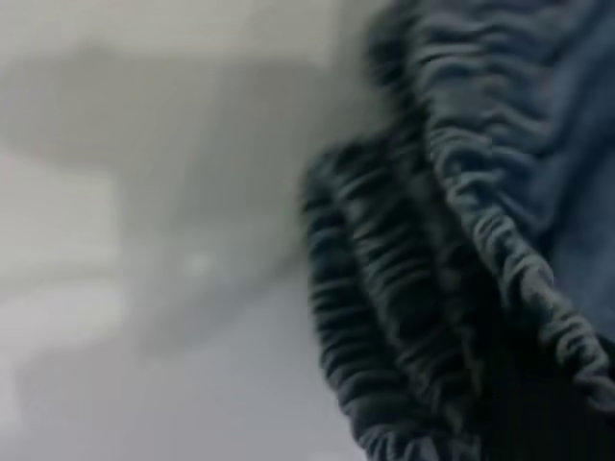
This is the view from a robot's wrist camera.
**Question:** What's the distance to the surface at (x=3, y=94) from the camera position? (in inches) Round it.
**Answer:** 5 inches or so.

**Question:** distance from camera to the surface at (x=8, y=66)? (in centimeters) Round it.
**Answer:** Around 14 centimeters.

